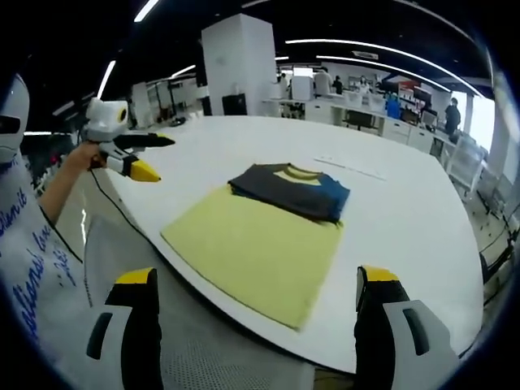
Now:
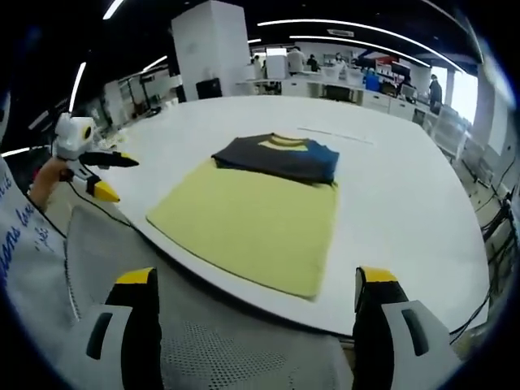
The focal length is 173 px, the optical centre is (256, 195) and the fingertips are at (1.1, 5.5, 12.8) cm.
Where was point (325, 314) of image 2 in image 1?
[307, 344]
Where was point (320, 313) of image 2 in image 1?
[303, 343]
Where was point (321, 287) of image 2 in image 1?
[307, 321]
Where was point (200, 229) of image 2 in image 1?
[208, 252]
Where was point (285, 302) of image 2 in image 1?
[274, 329]
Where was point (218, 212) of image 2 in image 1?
[227, 239]
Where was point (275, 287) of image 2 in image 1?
[267, 314]
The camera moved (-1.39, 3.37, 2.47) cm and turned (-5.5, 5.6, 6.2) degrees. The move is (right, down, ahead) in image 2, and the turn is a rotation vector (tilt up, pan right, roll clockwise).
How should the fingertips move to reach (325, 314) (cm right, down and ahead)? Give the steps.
Match in image 1: (307, 344)
Lens distortion: too large to triangulate
Estimated depth ≈ 17.3 cm
Right of the camera ≈ 9.0 cm
Down from the camera ≈ 15.5 cm
Offset = (right, down, depth) - fingertips = (9.0, 15.5, 17.3) - (1.1, 5.5, 12.8) = (7.9, 10.0, 4.5) cm
Would the fingertips close on that exact spot? no
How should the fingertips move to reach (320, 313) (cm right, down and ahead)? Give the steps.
Match in image 1: (303, 343)
Lens distortion: too large to triangulate
Estimated depth ≈ 17.5 cm
Right of the camera ≈ 8.3 cm
Down from the camera ≈ 15.4 cm
Offset = (right, down, depth) - fingertips = (8.3, 15.4, 17.5) - (1.1, 5.5, 12.8) = (7.2, 9.9, 4.7) cm
Would the fingertips close on that exact spot? no
